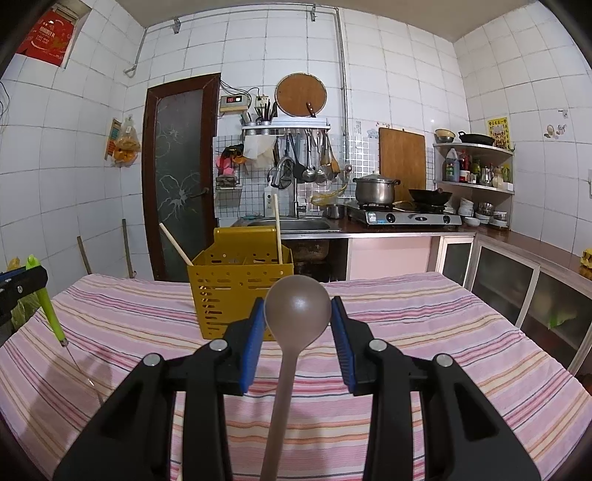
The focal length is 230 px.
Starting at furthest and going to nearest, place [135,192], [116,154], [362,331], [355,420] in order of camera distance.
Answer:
[135,192], [116,154], [355,420], [362,331]

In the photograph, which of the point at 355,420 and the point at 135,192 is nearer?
the point at 355,420

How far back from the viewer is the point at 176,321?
35.5 cm

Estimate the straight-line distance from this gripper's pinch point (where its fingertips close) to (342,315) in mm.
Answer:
33

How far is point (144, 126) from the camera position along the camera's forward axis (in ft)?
4.421

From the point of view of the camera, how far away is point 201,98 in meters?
1.355

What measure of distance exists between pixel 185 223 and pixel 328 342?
1589mm

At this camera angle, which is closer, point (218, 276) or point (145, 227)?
point (218, 276)

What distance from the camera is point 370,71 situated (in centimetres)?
137.2

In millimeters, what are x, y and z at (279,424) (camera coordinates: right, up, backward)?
(-8, -85, -82)

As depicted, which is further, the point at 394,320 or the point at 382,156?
the point at 382,156

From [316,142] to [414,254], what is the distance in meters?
0.965

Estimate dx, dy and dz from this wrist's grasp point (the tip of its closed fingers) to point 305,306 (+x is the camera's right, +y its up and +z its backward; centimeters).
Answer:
(0.3, 0.3, 1.1)

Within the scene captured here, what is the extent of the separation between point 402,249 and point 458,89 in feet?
6.073

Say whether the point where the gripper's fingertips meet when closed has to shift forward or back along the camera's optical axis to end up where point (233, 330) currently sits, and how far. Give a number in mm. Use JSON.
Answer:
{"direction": "back", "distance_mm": 38}

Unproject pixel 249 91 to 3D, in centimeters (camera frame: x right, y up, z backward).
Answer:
(-34.1, 109.3, -135.9)

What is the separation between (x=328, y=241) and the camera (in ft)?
3.941

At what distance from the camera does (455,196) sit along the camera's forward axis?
161.7 centimetres

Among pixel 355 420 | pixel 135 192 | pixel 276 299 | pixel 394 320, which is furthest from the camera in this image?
pixel 135 192

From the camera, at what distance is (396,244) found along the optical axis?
1171 millimetres

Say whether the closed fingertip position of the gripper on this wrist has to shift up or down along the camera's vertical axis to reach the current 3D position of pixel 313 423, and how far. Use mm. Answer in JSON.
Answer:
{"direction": "down", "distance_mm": 153}

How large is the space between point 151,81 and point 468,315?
230.9 centimetres

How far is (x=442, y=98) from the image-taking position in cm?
144.7

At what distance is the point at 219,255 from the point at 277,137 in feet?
4.170

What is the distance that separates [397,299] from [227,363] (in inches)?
16.92

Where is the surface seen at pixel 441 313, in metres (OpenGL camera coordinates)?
(0.275, -0.135, -0.356)

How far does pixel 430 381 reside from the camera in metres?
0.059
